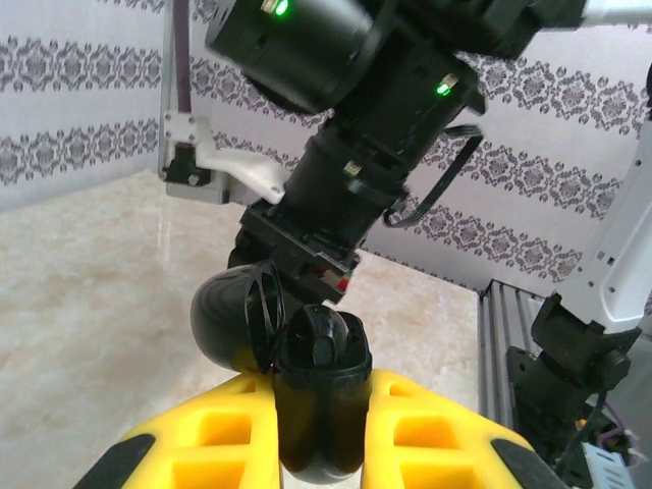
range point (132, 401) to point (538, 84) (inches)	27.6
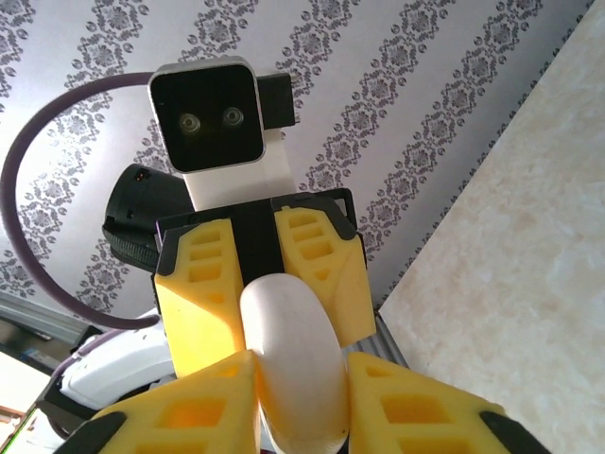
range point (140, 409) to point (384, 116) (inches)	25.6
